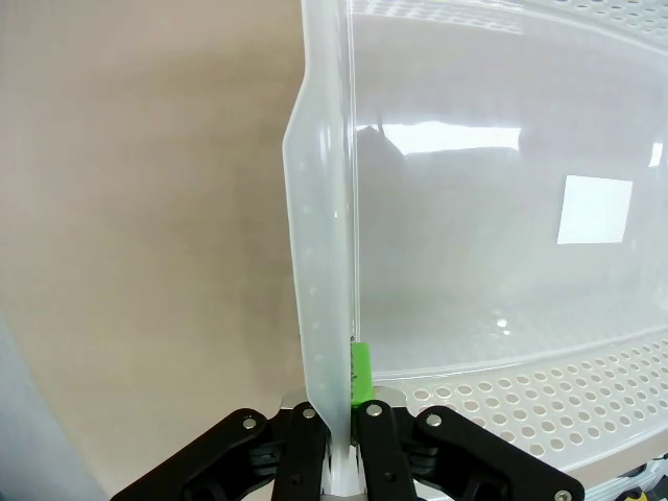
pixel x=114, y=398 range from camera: 20.5 centimetres
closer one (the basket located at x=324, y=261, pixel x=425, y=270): The basket located at x=324, y=261
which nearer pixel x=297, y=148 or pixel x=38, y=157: Pixel x=297, y=148
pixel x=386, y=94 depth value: 14.4 centimetres
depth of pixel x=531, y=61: 13.5 centimetres
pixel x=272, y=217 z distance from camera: 16.2 centimetres
